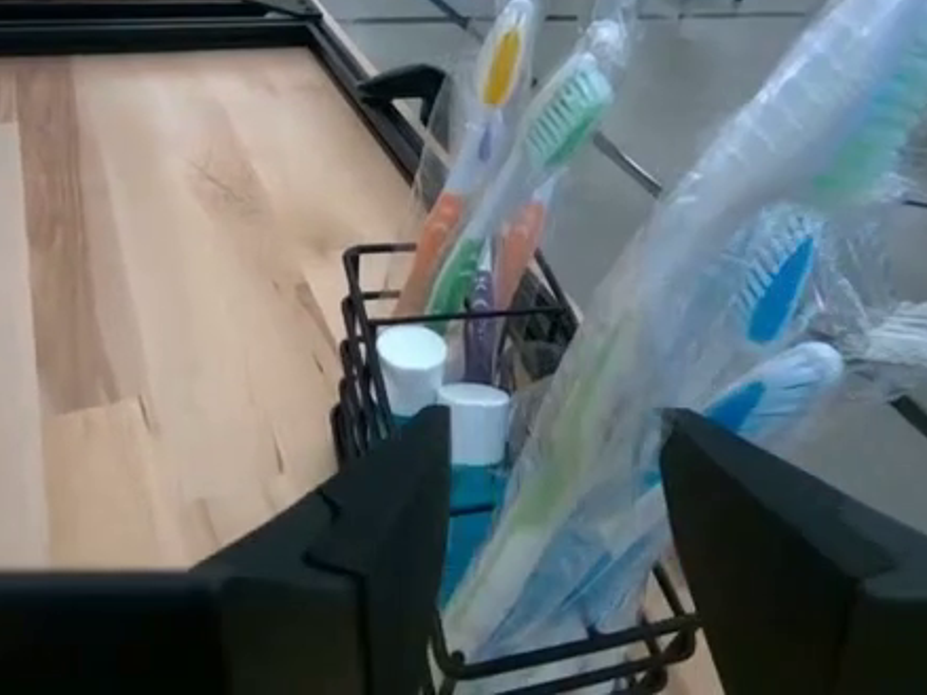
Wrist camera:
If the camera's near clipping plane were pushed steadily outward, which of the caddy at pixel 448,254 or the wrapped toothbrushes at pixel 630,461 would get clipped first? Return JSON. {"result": "the wrapped toothbrushes"}
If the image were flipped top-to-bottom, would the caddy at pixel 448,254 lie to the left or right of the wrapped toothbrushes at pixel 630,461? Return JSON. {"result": "left"}
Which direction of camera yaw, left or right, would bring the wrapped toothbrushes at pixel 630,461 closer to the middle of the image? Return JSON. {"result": "right"}
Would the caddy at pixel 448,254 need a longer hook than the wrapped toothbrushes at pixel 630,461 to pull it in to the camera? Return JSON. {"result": "yes"}
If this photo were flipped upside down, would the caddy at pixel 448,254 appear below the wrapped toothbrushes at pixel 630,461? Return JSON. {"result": "yes"}
